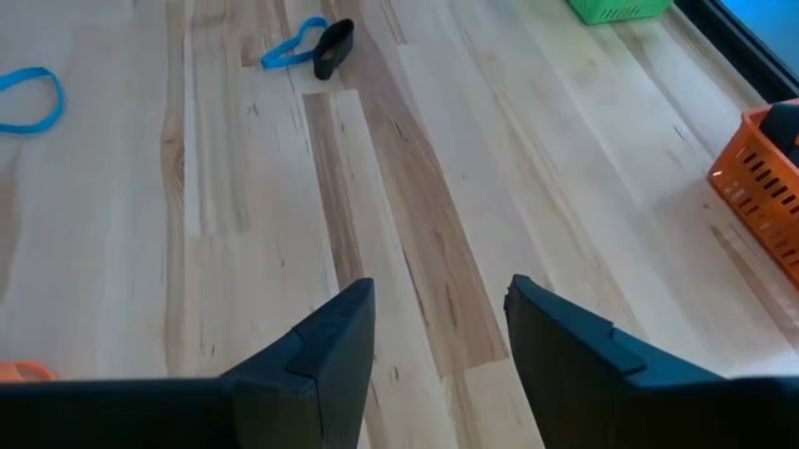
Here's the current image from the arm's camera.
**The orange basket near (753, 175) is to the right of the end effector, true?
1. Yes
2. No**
1

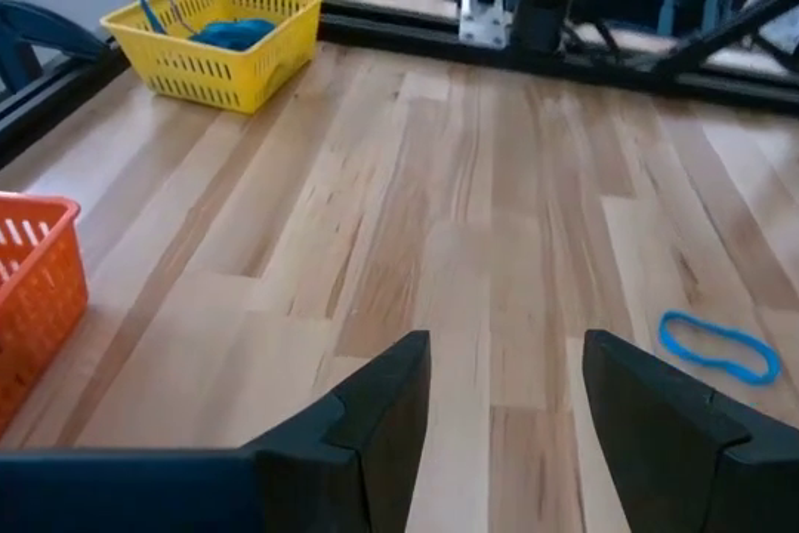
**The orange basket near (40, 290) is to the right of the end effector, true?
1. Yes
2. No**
2

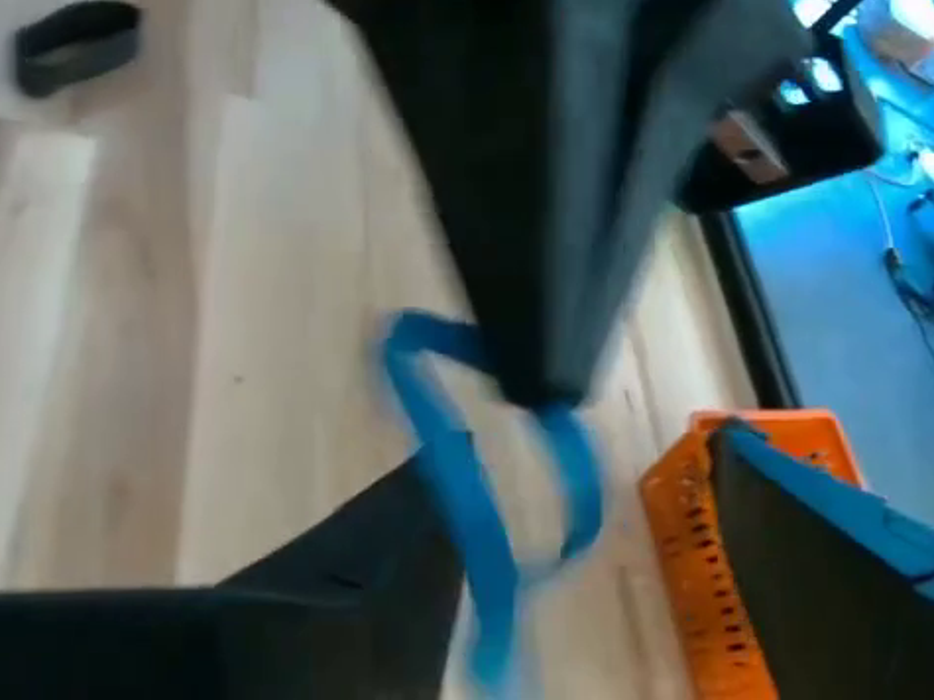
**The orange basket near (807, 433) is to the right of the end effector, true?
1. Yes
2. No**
1

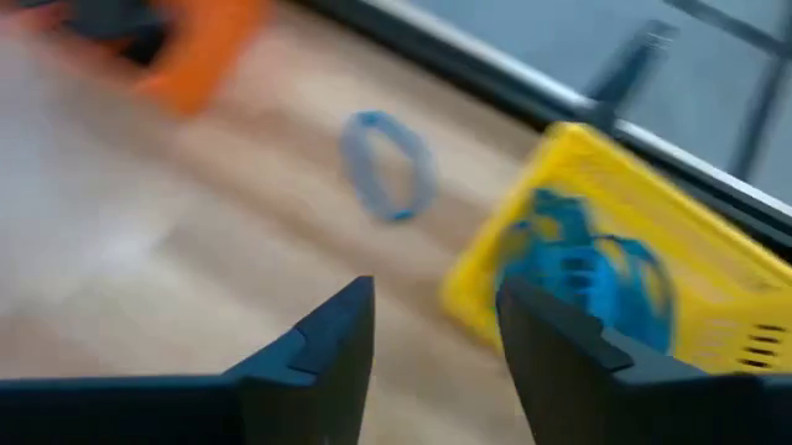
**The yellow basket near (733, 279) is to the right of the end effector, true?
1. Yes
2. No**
1

